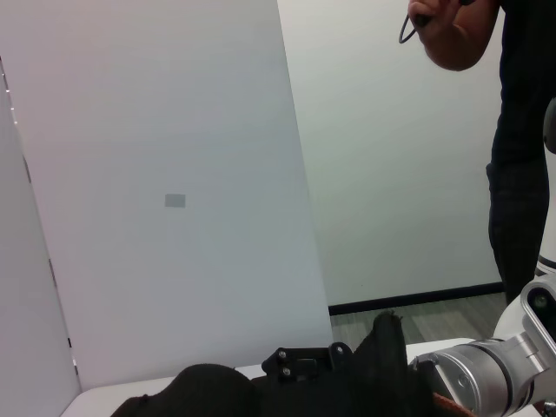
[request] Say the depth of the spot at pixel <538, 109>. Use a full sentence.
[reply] The z-distance from the camera to the spot at pixel <538, 109> is 110.1 centimeters.
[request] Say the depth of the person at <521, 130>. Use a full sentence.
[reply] The z-distance from the camera to the person at <521, 130> is 115.7 centimeters.
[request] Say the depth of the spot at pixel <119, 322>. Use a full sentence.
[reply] The z-distance from the camera to the spot at pixel <119, 322> is 82.3 centimeters.
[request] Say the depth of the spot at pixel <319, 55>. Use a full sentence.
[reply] The z-distance from the camera to the spot at pixel <319, 55> is 256.5 centimeters.
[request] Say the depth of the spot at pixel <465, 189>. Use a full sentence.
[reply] The z-distance from the camera to the spot at pixel <465, 189> is 277.8 centimeters.
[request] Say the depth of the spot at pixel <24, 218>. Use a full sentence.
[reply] The z-distance from the camera to the spot at pixel <24, 218> is 76.2 centimeters.
